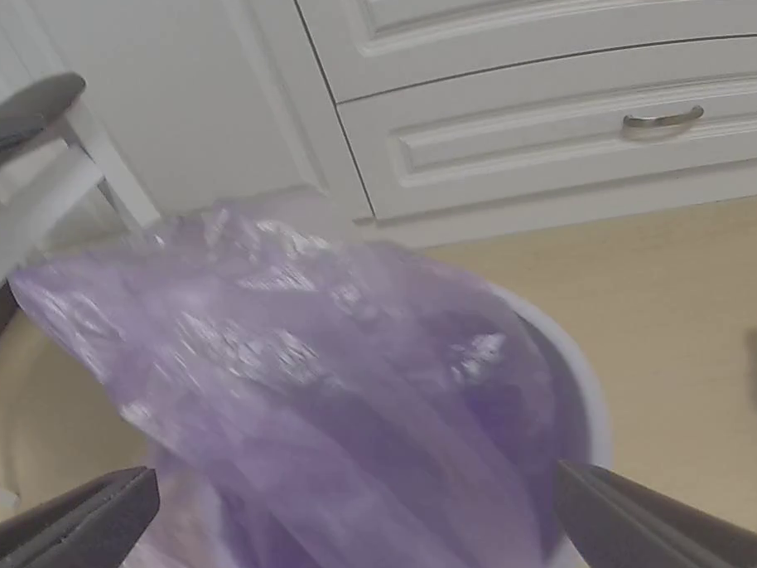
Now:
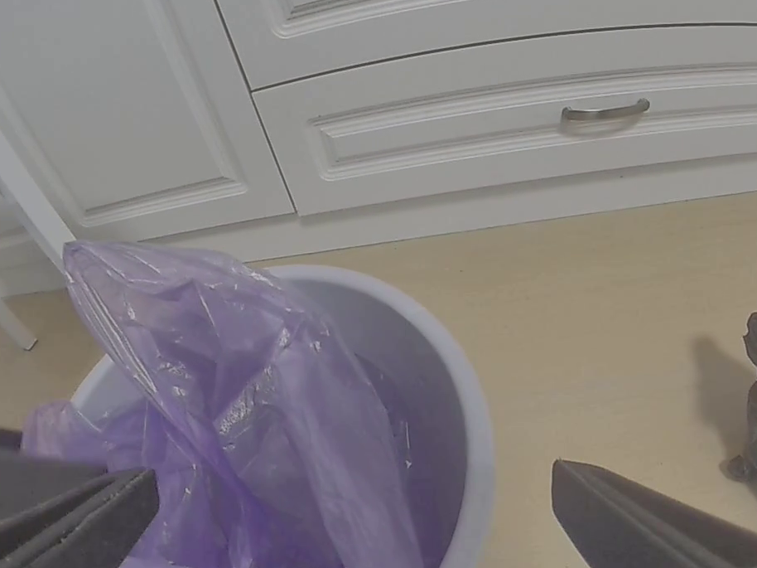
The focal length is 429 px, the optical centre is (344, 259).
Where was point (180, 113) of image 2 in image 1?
[265, 125]
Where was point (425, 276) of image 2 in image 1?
[495, 274]
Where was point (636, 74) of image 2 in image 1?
[691, 83]
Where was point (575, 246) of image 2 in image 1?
[634, 244]
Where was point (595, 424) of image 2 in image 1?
[658, 409]
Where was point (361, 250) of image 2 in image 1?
[433, 249]
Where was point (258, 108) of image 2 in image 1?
[342, 120]
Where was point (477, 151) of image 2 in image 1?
[544, 157]
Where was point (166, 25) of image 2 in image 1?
[254, 44]
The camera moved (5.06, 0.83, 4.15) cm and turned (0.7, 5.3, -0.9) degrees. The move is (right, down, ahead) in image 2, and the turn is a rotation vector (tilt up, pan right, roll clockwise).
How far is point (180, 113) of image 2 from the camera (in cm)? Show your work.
In image 1: (265, 125)
Lens distortion: too large to triangulate
Depth ≈ 48.4 cm
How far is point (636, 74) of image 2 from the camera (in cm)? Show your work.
In image 1: (691, 83)
Lens distortion: too large to triangulate
Depth ≈ 40.6 cm
